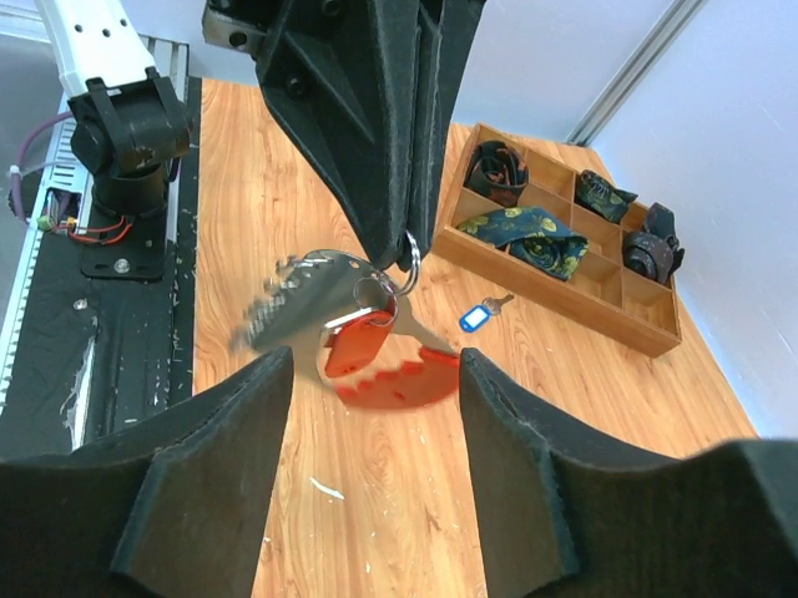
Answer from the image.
What's the spacing between the jaw tips and the blue-tagged key at x=475, y=318? Reply in plain English.
The gap between the jaw tips and the blue-tagged key at x=475, y=318 is about 17.7 inches.
